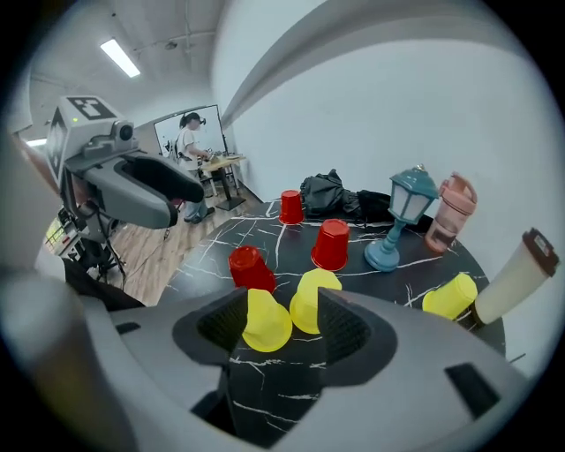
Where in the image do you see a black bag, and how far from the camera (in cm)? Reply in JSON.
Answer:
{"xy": [332, 191], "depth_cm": 37.1}

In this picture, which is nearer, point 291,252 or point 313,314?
point 313,314

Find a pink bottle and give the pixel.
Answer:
(448, 214)

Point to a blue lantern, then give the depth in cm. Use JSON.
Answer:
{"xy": [398, 221], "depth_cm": 17.5}

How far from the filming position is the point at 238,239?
33.1 centimetres

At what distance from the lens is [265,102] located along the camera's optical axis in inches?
36.84

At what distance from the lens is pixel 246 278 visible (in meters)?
0.173

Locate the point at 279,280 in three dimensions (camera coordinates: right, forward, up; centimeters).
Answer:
(-0.3, 23.0, -10.4)

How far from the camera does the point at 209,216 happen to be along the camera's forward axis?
1976 mm

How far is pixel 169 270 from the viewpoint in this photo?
113.8 centimetres

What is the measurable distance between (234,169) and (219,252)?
2816mm

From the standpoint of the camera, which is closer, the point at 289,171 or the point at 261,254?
the point at 261,254

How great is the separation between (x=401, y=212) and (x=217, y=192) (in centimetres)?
314.4

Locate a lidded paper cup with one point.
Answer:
(520, 274)

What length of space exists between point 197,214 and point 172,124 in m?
1.755

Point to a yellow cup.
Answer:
(450, 297)

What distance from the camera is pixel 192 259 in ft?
0.932

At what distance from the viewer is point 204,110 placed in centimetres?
175.9

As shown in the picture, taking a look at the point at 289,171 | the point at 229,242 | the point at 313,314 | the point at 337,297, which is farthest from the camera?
the point at 289,171

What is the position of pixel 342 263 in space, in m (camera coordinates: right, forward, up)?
(0.118, 0.234, -0.077)

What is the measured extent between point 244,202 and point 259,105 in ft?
4.902

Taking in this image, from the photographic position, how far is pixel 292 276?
234 mm
